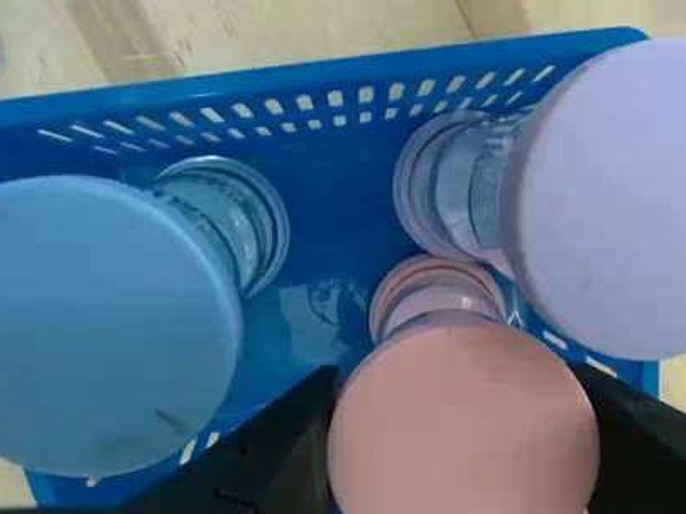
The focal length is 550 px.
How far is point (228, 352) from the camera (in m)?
0.078
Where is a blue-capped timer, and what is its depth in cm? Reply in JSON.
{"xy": [68, 322], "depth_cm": 7.3}
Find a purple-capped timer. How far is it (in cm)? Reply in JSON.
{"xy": [659, 188], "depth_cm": 6.9}
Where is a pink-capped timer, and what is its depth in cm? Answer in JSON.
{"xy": [463, 447], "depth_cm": 8.2}
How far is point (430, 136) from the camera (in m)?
0.142
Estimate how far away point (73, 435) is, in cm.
7.8
